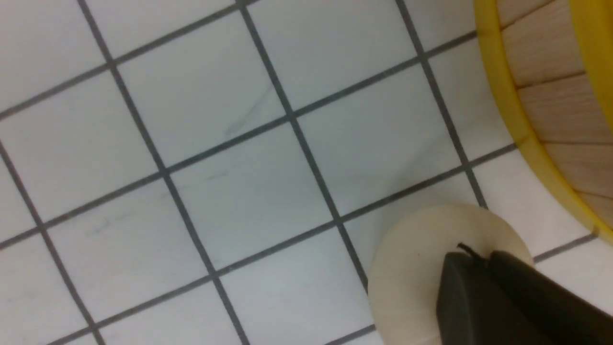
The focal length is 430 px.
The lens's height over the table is 152mm.
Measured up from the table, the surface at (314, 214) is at 0mm.
